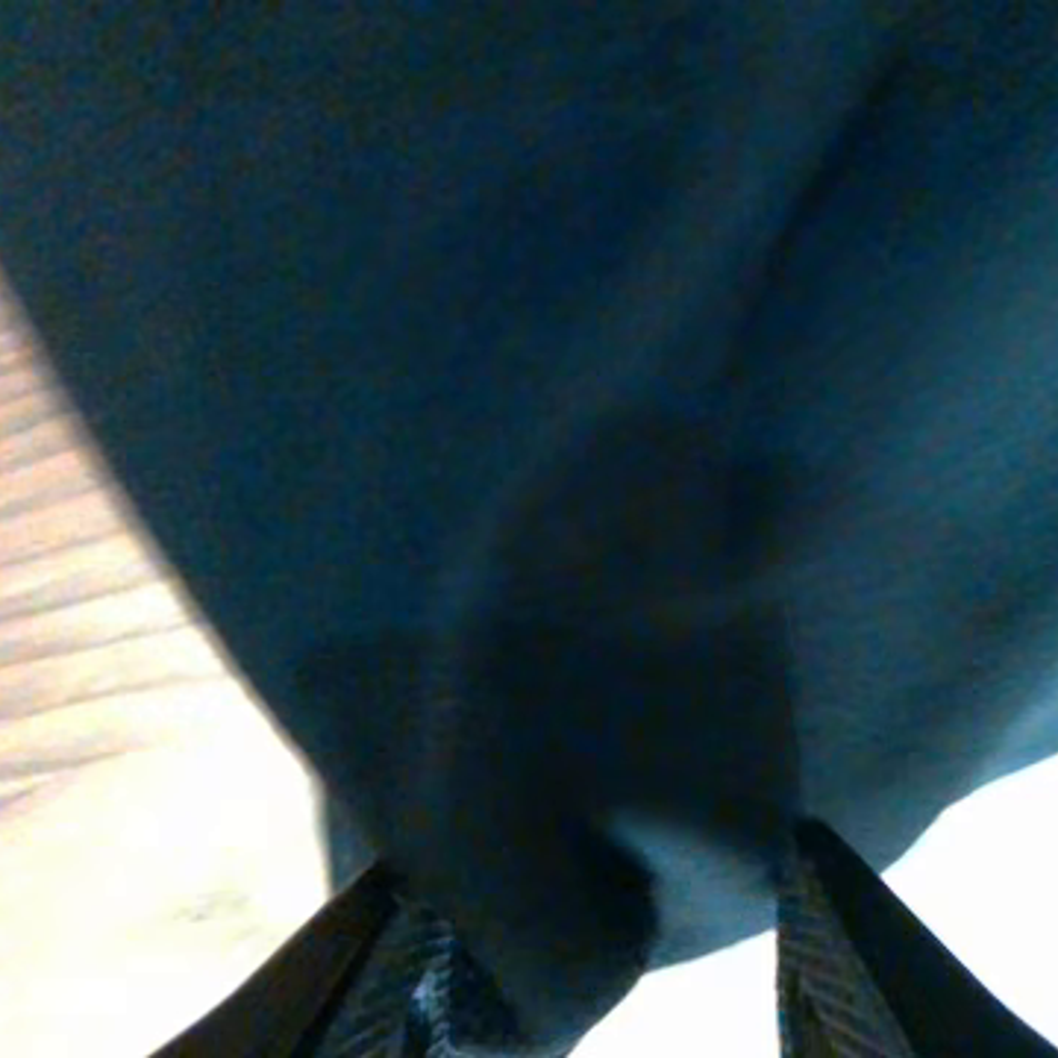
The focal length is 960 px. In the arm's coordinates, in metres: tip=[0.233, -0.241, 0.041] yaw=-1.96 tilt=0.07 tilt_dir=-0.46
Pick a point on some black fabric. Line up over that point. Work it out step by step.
Black fabric: at (768, 392)
Spot straight below the gripper: (597, 623)
Offset right in the picture ≈ 0.022 m
Offset up in the picture ≈ 0.036 m
Picture right, in the arm's axes = (cos(yaw), sin(yaw)) = (cos(-1.96), sin(-1.96)) = (-0.379, -0.925)
Picture up, in the arm's axes = (-sin(yaw), cos(yaw)) = (0.925, -0.379)
Move = offset right × picture right + offset up × picture up = 0.022 × (-0.379, -0.925) + 0.036 × (0.925, -0.379) = (0.025, -0.034) m
New position = tip + move = (0.233, -0.241) + (0.025, -0.034) = (0.258, -0.275) m
Distance to move = √(0.025² + (-0.034)²) = 0.042 m
Lined up before moving (within 0.02 m)? 0.042 ≥ 0.02, so no
